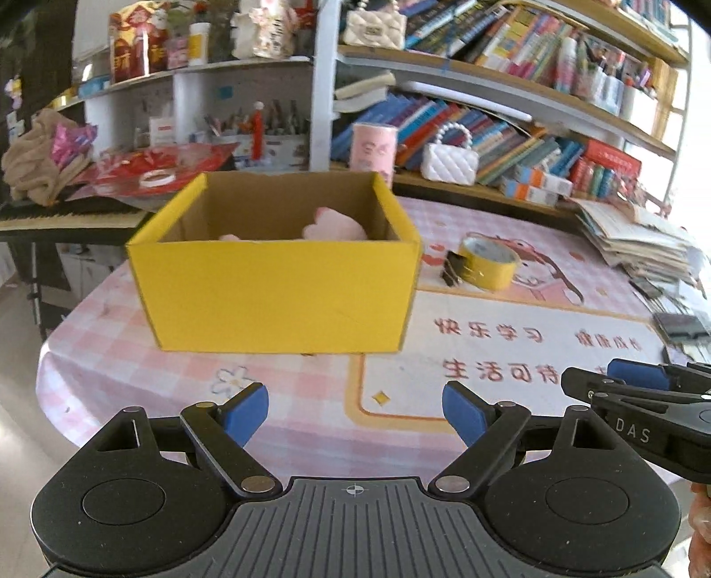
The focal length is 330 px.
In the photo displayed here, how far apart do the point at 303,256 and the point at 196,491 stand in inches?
7.99

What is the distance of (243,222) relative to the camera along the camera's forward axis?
43.2 cm

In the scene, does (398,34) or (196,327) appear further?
(398,34)

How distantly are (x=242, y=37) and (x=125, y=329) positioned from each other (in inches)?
23.93

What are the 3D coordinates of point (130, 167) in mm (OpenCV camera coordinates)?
(-546, -336, 611)

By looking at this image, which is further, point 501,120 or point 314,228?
point 501,120

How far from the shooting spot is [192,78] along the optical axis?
2.233ft

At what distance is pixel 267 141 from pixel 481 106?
56.3 centimetres

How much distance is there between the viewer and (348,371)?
29.8 centimetres

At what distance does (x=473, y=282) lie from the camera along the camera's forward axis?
43.6 centimetres

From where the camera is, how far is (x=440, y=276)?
17.53 inches

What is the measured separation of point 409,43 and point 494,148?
324mm

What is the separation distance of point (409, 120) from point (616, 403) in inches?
29.38

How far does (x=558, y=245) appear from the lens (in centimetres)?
61.0

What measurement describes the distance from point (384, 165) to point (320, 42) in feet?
1.034

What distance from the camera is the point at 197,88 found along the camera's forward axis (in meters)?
0.728

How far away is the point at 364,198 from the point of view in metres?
0.428

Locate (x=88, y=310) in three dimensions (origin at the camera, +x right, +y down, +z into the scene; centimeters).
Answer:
(-34.2, 0.5, 32.1)

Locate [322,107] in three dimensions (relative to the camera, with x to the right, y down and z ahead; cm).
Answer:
(-7.4, -42.6, 61.8)

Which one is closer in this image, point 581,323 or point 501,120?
point 581,323

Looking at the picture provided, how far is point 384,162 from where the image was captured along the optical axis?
0.580 m

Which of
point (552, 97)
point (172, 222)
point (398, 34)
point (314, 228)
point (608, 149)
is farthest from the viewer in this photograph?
point (608, 149)

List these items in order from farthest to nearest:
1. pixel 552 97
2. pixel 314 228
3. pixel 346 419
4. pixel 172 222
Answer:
pixel 552 97 > pixel 314 228 > pixel 172 222 > pixel 346 419
